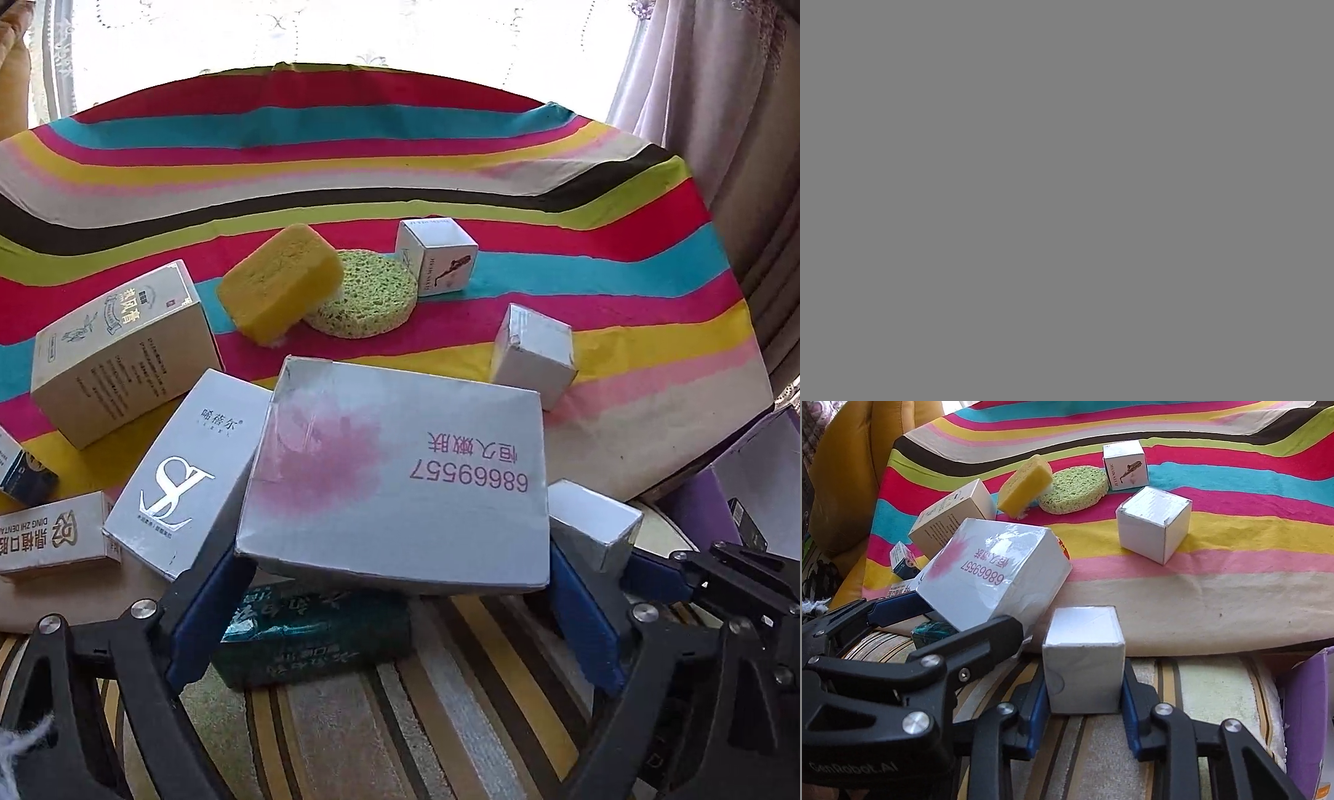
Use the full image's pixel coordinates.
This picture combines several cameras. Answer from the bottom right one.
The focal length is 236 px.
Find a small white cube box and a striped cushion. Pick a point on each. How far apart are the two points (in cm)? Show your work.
Small white cube box: at (1084, 660), depth ≈ 9.1 cm
Striped cushion: at (1109, 778), depth ≈ 7.4 cm
Gap in the image plane ≈ 4.9 cm
Depth gap = 9.1 - 7.4 = 1.7 cm
Distance = √(gap in the image plane² + depth gap²) = √(4.9² + 1.7²) = 5.2 cm
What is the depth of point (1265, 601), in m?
0.128
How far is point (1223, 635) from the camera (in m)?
0.126
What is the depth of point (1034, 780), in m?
0.077
